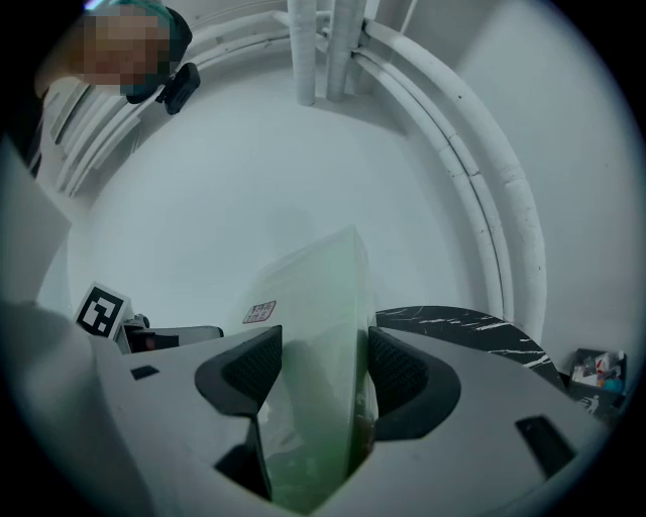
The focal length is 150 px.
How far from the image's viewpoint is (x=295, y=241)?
2.171ft

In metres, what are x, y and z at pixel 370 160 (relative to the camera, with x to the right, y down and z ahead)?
(0.250, -0.502, 0.704)

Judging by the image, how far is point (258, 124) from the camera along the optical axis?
68.6 cm

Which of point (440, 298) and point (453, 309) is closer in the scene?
point (453, 309)

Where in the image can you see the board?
[317, 363]

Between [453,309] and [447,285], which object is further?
[447,285]

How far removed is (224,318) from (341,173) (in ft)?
2.951

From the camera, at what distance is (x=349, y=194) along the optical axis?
686 millimetres

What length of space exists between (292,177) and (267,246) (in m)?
0.352

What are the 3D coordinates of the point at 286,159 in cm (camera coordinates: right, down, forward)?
(-18.7, -48.7, 68.1)

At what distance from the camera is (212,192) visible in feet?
2.140

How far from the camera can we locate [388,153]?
0.712m

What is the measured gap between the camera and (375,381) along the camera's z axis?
0.076 m

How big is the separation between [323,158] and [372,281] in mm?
648

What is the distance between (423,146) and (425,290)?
2.586ft

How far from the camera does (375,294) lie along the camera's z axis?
660 mm

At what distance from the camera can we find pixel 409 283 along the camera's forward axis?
0.668 meters

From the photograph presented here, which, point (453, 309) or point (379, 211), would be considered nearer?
point (453, 309)
